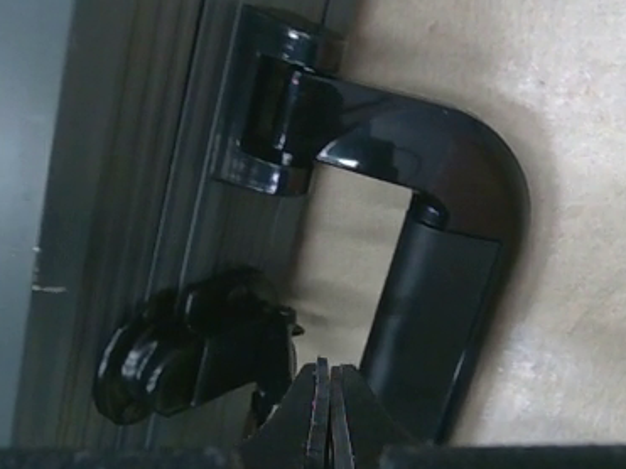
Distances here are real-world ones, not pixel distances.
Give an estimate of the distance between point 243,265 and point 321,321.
4 centimeters.
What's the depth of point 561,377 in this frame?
17 centimeters.
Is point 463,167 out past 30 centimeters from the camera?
No.
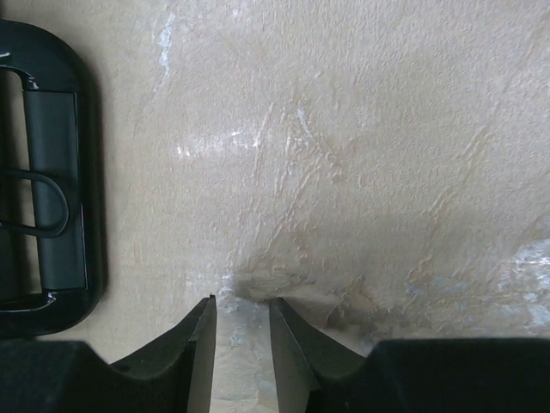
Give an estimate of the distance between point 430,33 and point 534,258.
8 centimeters.
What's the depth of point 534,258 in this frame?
12 centimeters.
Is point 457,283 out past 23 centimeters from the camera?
No.
